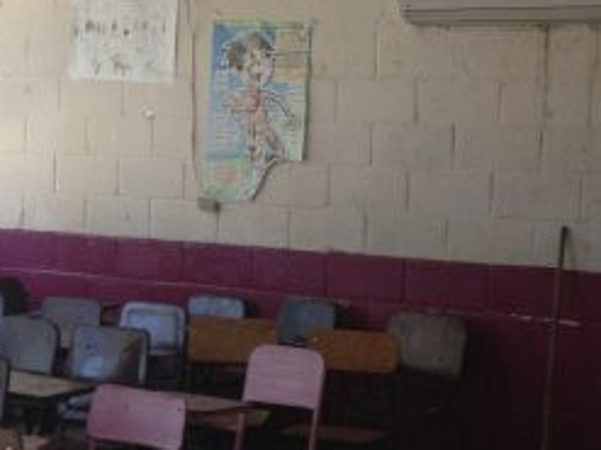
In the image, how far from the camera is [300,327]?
7.03 meters

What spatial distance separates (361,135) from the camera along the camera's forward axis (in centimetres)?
714

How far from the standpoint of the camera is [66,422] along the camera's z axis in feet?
20.2

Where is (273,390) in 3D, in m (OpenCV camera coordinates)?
(-0.12, 0.71, 5.57)

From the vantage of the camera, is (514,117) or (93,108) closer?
(514,117)

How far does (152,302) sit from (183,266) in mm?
333

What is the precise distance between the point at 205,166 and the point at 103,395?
2.92m

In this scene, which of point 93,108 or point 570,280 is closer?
point 570,280

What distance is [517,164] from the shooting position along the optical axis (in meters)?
6.71

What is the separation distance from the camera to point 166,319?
6801mm

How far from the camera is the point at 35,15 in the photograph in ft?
26.6

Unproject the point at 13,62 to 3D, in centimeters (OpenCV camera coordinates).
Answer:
(-182, -103, 823)

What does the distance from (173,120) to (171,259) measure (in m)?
0.82

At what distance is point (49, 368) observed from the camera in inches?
238

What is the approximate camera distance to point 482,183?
6.80m

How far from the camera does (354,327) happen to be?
713 centimetres

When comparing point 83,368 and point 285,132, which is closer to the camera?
point 83,368

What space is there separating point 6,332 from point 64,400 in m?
0.97

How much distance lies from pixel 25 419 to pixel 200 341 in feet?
3.06

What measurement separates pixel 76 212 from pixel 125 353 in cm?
248

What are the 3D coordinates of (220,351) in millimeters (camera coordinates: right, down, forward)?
(-403, 636, 6489)
